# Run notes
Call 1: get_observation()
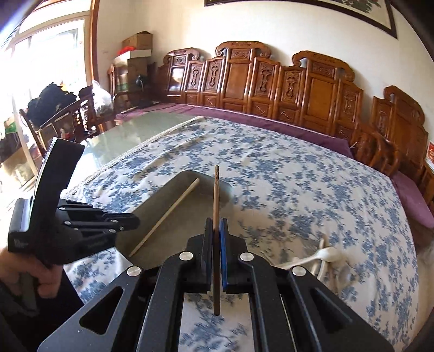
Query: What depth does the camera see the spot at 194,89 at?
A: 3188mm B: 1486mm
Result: B
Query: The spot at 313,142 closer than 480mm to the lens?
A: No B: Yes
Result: A
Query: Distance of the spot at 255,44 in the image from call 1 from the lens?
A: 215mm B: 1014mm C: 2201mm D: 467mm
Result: B
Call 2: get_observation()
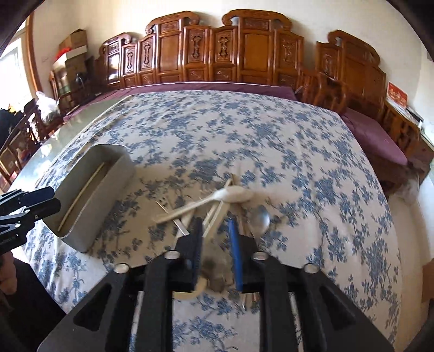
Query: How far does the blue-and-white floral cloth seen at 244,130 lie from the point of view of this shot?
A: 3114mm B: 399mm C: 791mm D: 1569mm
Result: B
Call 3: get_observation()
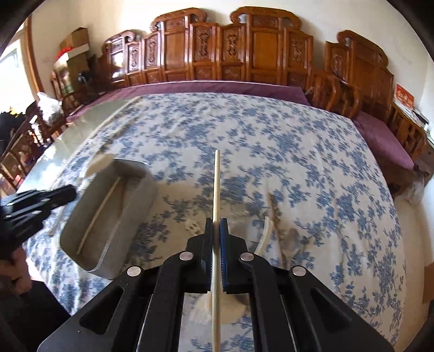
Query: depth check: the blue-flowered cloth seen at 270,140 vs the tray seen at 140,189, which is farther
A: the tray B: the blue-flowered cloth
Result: B
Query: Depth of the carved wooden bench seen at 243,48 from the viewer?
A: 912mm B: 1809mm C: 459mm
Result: A
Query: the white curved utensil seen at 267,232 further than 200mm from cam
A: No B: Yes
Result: B
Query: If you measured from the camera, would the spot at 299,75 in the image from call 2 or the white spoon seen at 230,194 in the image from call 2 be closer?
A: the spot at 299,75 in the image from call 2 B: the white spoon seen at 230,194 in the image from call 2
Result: B
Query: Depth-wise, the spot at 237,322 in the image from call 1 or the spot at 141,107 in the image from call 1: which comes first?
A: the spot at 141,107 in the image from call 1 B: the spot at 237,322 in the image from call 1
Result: B
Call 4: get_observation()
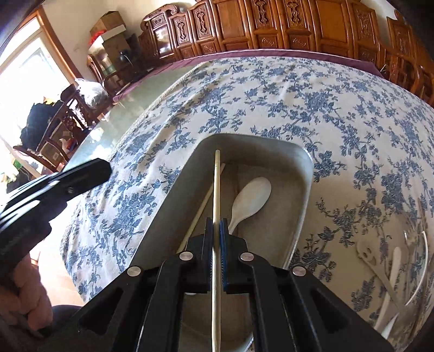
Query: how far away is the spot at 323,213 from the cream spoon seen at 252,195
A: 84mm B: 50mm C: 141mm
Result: A
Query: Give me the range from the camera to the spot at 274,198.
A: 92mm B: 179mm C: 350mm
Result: B
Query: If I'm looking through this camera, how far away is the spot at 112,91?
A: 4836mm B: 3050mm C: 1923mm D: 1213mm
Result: D
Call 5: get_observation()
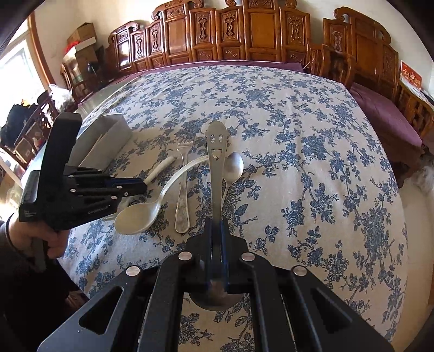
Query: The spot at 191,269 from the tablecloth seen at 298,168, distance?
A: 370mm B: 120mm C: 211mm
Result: C
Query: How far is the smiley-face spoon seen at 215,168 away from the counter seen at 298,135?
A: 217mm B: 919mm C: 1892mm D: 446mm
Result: A
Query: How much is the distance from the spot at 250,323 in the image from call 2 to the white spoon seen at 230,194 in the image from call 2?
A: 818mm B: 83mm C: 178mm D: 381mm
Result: C
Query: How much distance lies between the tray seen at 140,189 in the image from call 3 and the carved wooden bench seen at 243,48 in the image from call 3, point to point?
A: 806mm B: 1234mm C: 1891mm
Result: B
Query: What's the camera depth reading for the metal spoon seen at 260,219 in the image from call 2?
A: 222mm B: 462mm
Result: A
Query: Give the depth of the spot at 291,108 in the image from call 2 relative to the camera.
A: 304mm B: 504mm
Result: B
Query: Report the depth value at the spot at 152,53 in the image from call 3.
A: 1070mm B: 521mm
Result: A
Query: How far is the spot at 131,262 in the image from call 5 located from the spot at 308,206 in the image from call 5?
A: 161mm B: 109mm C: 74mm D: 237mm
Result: D
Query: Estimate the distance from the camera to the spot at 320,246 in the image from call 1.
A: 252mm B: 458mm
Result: A
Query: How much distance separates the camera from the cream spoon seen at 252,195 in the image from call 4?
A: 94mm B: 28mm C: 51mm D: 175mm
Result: D
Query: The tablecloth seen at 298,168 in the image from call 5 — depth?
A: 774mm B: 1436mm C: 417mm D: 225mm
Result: D
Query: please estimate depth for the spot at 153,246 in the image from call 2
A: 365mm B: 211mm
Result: B
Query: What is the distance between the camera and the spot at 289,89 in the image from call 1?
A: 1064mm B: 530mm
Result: A
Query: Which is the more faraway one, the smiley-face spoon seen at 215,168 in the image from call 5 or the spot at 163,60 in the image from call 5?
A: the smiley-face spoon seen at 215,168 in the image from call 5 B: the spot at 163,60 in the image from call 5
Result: B
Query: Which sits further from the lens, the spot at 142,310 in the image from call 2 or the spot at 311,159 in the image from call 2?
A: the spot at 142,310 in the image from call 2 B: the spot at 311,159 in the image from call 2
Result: B
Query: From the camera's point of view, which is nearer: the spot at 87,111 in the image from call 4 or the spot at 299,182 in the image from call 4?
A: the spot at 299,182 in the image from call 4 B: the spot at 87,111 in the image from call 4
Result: A
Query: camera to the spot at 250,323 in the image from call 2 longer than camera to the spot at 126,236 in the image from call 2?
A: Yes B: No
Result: B
